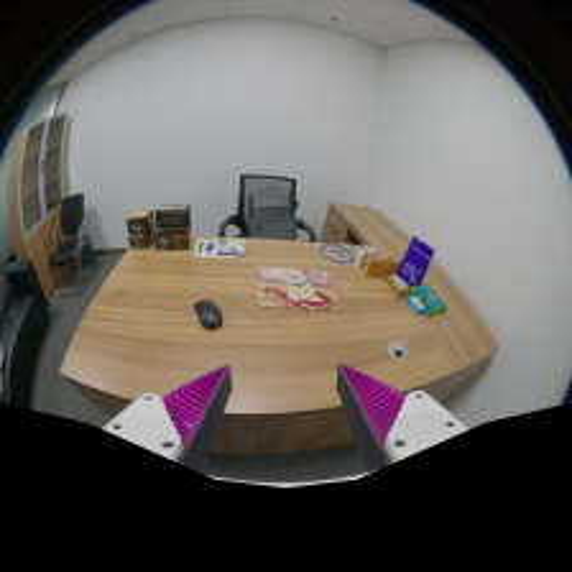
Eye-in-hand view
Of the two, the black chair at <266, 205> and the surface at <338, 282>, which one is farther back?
The black chair at <266, 205>
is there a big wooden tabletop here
Yes
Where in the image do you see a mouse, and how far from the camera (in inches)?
<208, 315>, 21.3 inches
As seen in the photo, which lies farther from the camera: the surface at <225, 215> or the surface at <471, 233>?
The surface at <225, 215>
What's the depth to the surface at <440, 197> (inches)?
42.4 inches
